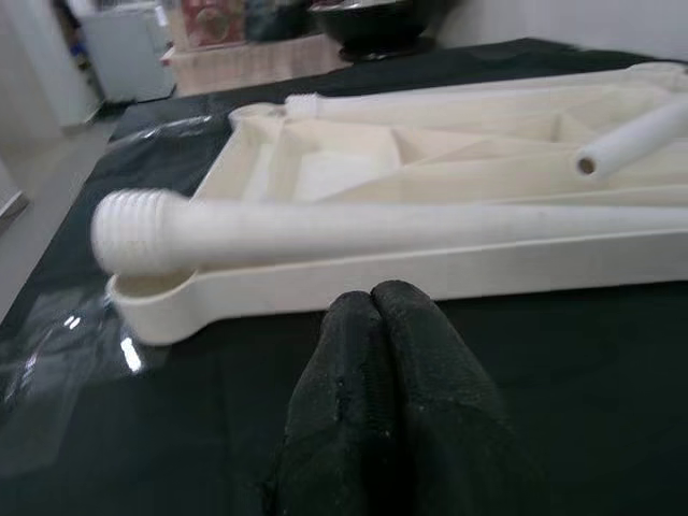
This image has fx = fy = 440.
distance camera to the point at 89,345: 26cm
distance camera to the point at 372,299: 10cm
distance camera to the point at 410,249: 24cm
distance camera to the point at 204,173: 45cm
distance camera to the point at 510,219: 24cm
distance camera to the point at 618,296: 24cm
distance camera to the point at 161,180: 45cm
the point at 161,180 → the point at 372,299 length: 41cm
